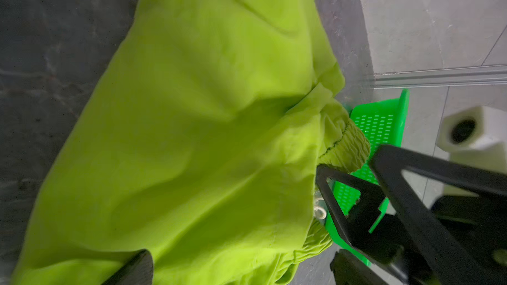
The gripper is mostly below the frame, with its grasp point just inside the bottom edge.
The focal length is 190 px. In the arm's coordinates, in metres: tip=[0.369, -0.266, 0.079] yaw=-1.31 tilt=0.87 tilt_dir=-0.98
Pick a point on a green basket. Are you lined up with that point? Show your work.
Green basket: pixel (380, 117)
Going straight down, the gripper lands at: (195, 234)
Error right in the image ≈ 0.422 m
Error up in the image ≈ 0.066 m
Image right, in the arm's axes = (cos(yaw), sin(yaw)) = (cos(-1.31), sin(-1.31)) = (0.258, -0.966)
Image up, in the arm's axes = (-sin(yaw), cos(yaw)) = (0.966, 0.258)
Move = error right × image right + error up × image up = 0.422 × (0.258, -0.966) + 0.066 × (0.966, 0.258) = (0.173, -0.391) m
Goal = tip + move = (0.369, -0.266) + (0.173, -0.391) = (0.542, -0.657) m
Distance to move = √(0.173² + (-0.391)²) = 0.428 m
Lined up (within 0.02 m)? 0.428 ≥ 0.02, so no
